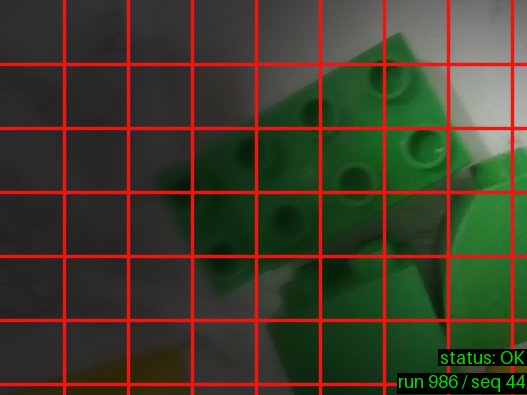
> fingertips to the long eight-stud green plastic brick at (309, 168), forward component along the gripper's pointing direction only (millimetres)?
24 millimeters.
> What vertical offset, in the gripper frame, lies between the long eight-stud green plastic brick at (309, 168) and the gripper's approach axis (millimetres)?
33 millimeters up.
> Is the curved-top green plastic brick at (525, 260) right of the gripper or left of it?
Right.
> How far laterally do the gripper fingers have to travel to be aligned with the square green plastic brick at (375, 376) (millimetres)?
7 millimeters to the right.
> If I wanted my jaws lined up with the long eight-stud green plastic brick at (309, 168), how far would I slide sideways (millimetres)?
6 millimeters to the left.
